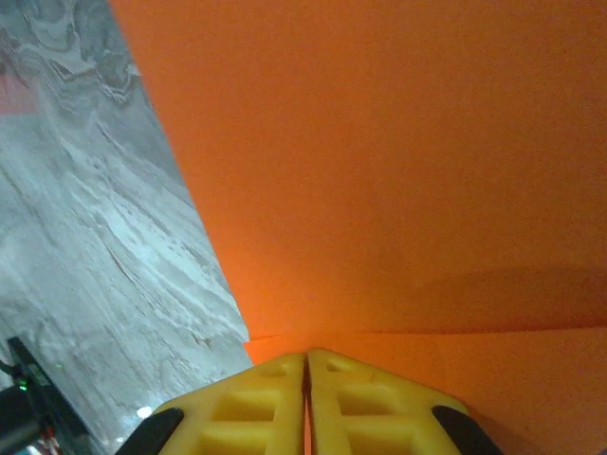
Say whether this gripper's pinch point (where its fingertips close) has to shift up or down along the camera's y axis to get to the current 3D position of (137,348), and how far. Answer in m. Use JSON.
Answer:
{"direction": "down", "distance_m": 0.022}

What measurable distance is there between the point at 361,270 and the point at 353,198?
15mm

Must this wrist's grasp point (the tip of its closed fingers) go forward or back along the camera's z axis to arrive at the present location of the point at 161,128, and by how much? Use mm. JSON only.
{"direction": "forward", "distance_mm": 18}

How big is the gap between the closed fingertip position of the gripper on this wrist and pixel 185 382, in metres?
0.081

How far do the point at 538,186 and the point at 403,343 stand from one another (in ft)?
0.126

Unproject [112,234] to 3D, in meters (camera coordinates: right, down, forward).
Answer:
(-0.083, 0.003, 0.159)

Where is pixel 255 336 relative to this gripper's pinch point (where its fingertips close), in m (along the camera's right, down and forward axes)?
(-0.015, -0.005, 0.011)

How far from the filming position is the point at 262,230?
3.56 inches

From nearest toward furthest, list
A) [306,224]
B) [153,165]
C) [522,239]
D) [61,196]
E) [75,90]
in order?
1. [522,239]
2. [306,224]
3. [153,165]
4. [75,90]
5. [61,196]

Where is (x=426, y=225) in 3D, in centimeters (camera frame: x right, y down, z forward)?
(2.1, 0.0, 6.5)

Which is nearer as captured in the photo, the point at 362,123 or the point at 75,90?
the point at 362,123

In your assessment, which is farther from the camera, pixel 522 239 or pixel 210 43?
pixel 210 43

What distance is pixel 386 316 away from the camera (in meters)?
0.075

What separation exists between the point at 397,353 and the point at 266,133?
0.054 meters

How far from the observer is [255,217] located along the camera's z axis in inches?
3.57

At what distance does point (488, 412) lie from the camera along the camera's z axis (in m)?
0.066

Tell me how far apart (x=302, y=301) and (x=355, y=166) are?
0.119ft

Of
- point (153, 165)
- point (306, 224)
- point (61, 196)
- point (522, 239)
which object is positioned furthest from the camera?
point (61, 196)

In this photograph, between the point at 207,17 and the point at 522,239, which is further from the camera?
the point at 207,17

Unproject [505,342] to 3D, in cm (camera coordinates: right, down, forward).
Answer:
(3.3, 1.9, 6.1)

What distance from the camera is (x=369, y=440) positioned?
0.194ft

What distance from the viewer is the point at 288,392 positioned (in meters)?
0.070

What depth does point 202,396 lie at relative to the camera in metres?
0.069

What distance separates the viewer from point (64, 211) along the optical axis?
193mm

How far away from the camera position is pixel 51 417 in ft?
1.159

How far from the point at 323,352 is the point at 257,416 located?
21 millimetres

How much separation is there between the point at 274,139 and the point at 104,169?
98 millimetres
